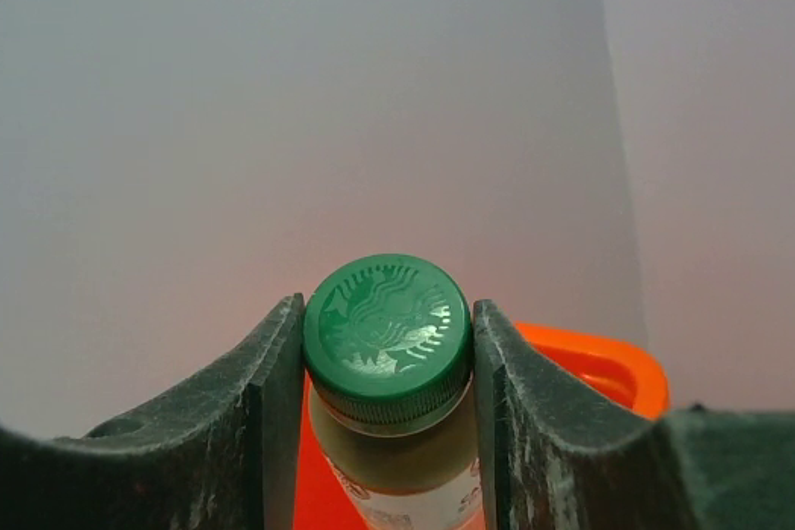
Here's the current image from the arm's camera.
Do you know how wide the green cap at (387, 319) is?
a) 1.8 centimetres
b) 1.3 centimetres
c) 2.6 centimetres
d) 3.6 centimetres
d) 3.6 centimetres

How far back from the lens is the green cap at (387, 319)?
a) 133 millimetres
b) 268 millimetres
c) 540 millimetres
a) 133 millimetres

